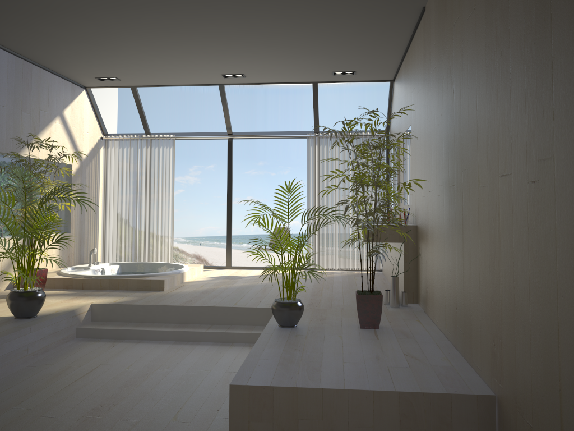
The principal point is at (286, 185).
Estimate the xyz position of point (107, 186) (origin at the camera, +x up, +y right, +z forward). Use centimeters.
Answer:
(-1, -286, 791)

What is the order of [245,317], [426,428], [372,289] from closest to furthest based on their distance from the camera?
[426,428] < [372,289] < [245,317]

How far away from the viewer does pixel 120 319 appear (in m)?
4.81

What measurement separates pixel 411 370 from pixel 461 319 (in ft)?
1.80

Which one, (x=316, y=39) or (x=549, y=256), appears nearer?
(x=549, y=256)

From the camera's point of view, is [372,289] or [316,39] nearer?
[372,289]

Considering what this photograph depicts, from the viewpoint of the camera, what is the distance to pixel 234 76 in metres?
6.87

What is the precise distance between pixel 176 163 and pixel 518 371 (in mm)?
16170

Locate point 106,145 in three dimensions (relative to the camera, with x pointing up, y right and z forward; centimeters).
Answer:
(64, -290, 796)

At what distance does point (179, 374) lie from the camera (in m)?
3.58

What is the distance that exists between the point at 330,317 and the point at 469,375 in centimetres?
163

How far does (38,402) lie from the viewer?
305 cm

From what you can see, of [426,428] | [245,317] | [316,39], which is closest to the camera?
[426,428]

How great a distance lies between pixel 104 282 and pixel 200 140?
1247cm

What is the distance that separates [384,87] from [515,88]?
52.1 ft

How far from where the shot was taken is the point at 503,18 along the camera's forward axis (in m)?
2.36

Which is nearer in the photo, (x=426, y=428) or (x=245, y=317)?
(x=426, y=428)

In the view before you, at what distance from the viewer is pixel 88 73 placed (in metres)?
6.69

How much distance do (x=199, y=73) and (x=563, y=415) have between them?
5856 millimetres

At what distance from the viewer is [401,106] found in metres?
6.21

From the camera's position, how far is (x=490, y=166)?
2.57 meters

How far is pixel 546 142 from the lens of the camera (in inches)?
73.9

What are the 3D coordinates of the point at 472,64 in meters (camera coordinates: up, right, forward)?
(0.71, 1.09, 2.92)
